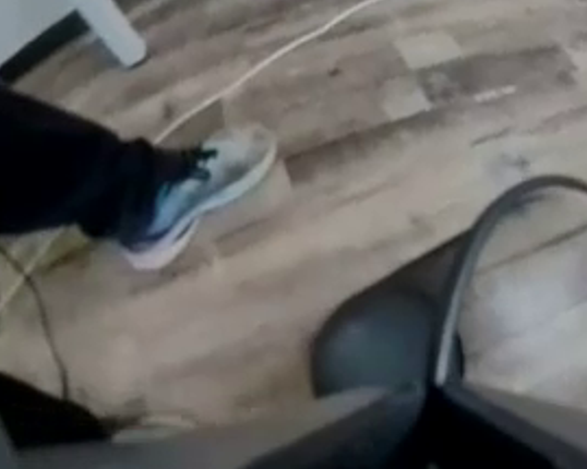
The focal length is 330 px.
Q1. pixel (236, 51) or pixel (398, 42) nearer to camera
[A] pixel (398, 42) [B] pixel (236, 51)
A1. A

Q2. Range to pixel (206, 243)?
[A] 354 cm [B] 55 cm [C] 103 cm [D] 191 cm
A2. B

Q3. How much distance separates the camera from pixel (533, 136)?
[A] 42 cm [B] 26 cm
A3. A

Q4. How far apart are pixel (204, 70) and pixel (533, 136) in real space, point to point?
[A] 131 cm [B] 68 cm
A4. B

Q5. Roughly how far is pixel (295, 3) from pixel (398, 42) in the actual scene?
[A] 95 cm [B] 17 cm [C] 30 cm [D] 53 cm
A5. C

